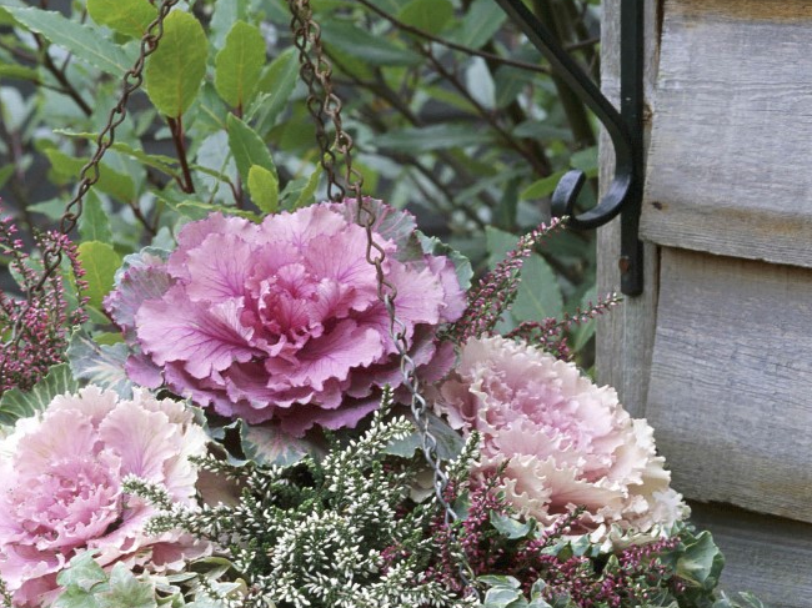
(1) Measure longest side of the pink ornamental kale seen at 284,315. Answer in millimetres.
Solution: About 168 mm
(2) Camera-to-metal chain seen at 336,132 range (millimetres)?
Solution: About 1172 mm
